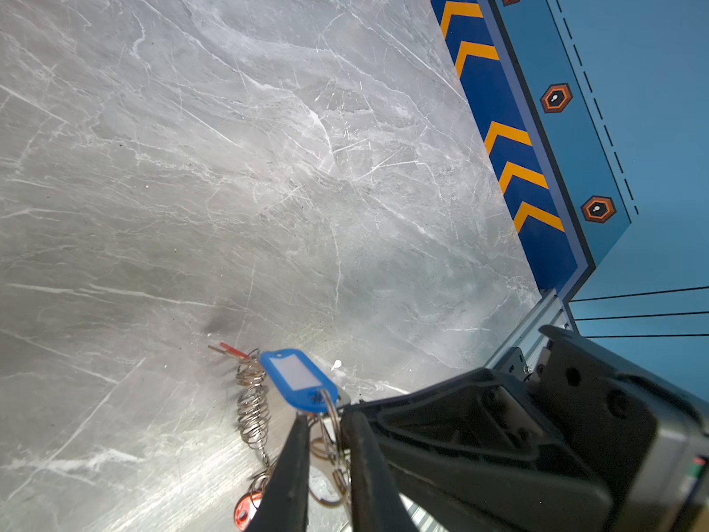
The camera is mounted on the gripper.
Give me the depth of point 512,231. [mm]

around 583 mm

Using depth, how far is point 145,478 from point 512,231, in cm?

around 61.7 cm

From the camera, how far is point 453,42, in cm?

around 63.2 cm

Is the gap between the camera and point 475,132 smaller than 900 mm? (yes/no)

yes

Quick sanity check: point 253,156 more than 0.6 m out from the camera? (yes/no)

no

